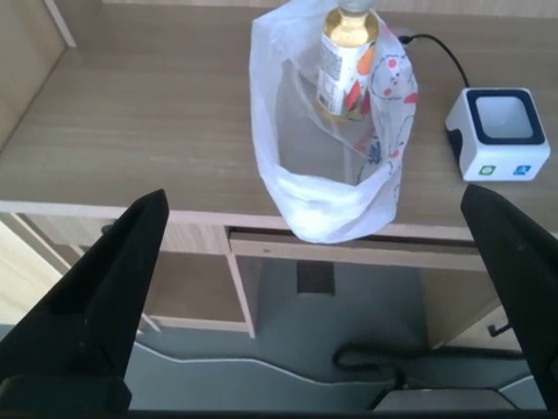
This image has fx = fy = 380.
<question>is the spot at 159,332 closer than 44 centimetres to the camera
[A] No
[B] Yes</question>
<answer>A</answer>
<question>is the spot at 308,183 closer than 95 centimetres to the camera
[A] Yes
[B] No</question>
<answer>A</answer>
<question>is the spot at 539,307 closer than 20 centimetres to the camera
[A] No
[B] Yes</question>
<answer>B</answer>
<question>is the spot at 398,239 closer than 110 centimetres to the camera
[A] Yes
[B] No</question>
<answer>A</answer>
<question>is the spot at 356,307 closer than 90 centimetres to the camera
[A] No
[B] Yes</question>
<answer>A</answer>
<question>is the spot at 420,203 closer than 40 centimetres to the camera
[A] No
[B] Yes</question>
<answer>A</answer>
